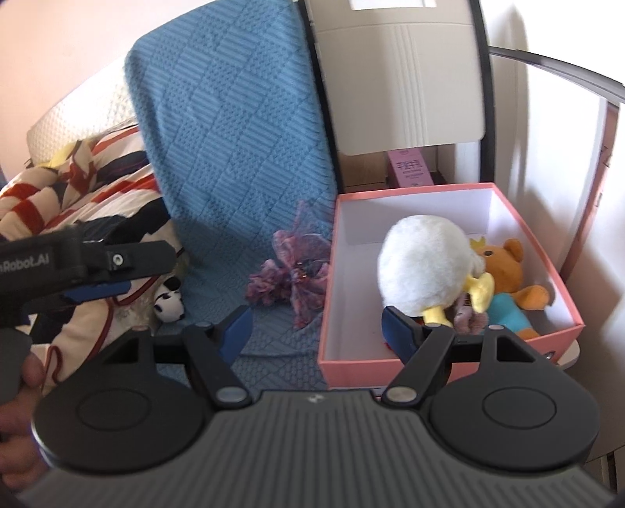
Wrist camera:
(1) In this picture, how far from the camera is pixel [249, 118]? In cm, please.
Solution: The distance from the camera to pixel [249, 118] is 44.3 cm.
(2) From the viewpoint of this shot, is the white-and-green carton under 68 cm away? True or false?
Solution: I can't find the white-and-green carton in this picture.
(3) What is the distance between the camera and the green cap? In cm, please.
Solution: The camera can't see the green cap from here.
(4) Please compute the straight-line distance between pixel [487, 43] and pixel [87, 134]. In cm, please.
Solution: distance from pixel [487, 43] to pixel [87, 134] is roughly 189.4 cm
(5) Distance, pixel [179, 318] to the purple bow at [291, 270]? In cm, please.
Solution: A string stretched from pixel [179, 318] to the purple bow at [291, 270] would measure 24.2 cm.
